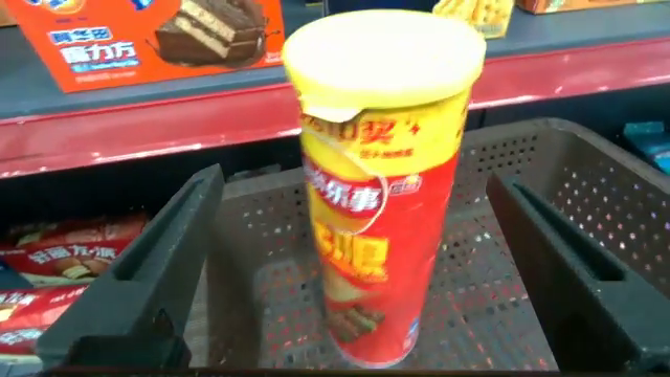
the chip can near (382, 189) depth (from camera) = 5 inches
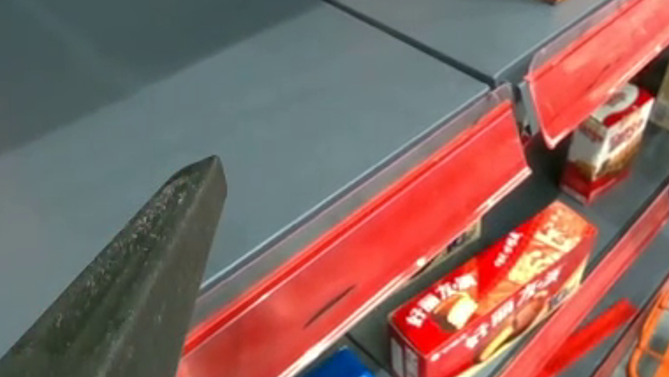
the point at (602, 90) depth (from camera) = 12 inches
